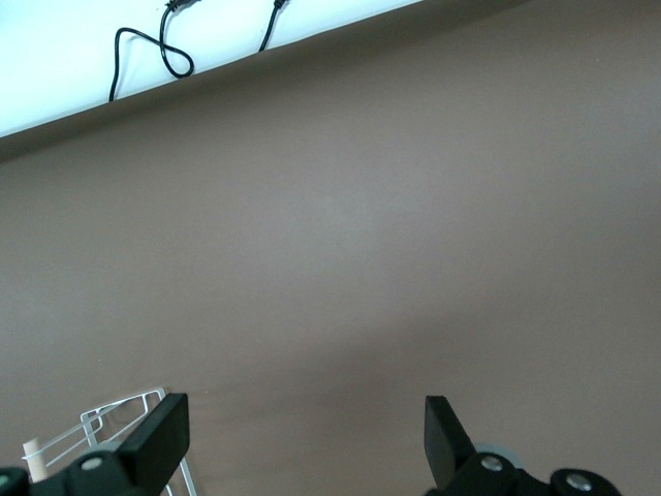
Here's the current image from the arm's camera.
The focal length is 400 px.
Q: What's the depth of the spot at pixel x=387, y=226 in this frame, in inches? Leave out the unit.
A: 22.8
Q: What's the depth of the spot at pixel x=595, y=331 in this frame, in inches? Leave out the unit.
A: 22.0
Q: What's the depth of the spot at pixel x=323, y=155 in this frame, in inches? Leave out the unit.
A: 23.0
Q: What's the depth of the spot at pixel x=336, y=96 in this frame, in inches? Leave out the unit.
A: 22.9
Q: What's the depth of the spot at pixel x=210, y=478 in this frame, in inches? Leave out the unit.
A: 23.6
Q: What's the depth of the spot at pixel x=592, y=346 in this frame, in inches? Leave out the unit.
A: 22.0
